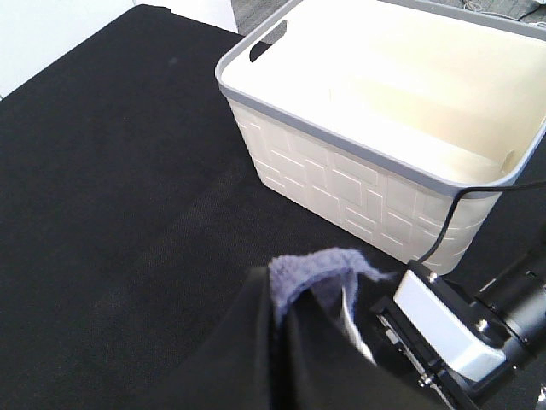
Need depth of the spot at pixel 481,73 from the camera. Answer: 19.4 inches.
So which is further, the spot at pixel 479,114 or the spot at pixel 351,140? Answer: The spot at pixel 479,114.
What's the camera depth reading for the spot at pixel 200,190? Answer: 24.0 inches.
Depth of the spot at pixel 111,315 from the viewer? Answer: 20.4 inches.
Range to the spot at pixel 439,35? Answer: 19.5 inches.
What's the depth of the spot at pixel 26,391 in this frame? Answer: 19.0 inches.
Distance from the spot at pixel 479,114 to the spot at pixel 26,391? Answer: 24.7 inches.
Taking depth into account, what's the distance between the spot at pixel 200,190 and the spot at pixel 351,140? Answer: 11.3 inches.
